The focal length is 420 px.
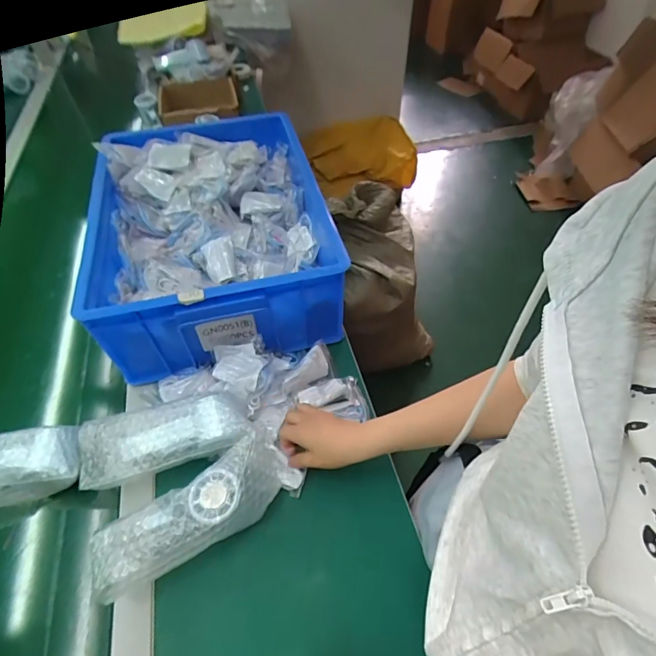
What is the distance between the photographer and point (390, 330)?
1218mm

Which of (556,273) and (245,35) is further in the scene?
(245,35)

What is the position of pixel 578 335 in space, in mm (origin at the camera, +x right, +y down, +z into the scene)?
(125, 4, 211)

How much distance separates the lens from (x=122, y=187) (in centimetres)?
70.3

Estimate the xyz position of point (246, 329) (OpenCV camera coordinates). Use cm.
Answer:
(-11.5, 0.3, 59.9)

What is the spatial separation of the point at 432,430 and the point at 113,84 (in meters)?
1.088

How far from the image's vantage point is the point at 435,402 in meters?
0.450

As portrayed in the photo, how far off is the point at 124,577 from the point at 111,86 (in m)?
1.067

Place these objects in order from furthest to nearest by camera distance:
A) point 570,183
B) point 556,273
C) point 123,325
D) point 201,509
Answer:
1. point 570,183
2. point 123,325
3. point 201,509
4. point 556,273

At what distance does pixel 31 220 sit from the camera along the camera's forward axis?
3.969 ft

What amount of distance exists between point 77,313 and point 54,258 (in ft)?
3.194

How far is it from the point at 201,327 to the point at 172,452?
0.542ft

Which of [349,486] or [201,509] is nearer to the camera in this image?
[201,509]

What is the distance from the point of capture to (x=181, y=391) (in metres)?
0.588

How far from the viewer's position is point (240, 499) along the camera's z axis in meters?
0.460

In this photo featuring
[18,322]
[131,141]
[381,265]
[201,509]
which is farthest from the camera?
[18,322]

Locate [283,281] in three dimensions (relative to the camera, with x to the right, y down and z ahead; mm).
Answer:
(-55, -58, 524)

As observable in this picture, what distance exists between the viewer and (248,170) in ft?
2.281

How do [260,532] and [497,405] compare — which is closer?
[497,405]

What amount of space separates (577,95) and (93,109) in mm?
2333

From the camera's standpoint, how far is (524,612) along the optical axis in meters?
0.217

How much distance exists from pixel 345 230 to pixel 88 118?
0.726 metres

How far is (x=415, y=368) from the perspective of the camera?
151.2 centimetres
